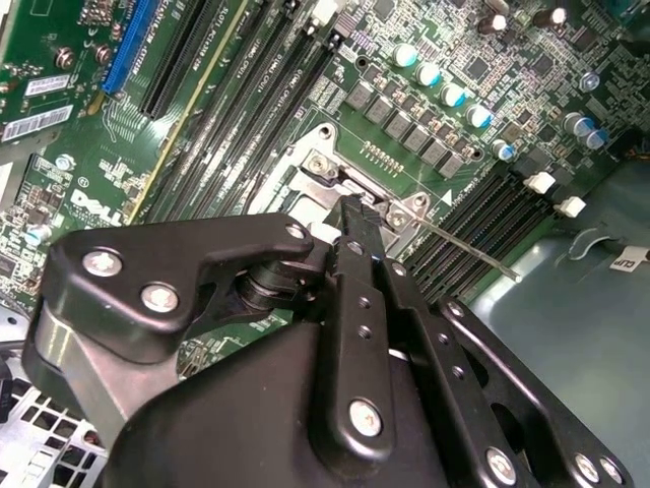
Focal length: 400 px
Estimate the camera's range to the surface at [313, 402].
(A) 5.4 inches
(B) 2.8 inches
(B)
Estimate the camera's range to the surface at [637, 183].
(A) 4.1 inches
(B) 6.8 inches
(B)
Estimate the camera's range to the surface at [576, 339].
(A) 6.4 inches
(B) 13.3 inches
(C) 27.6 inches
(A)
